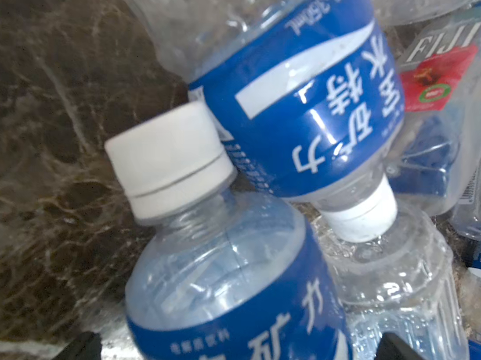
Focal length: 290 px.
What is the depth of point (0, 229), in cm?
9.1
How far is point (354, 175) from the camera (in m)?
0.09
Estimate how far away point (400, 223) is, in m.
0.12
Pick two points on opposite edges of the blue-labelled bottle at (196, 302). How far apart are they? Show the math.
Physical size ≈ 5.6 cm
Endpoints: (127, 327), (323, 258)
Size in the image = √((323 - 127)² + (327 - 258)²) = 208 px
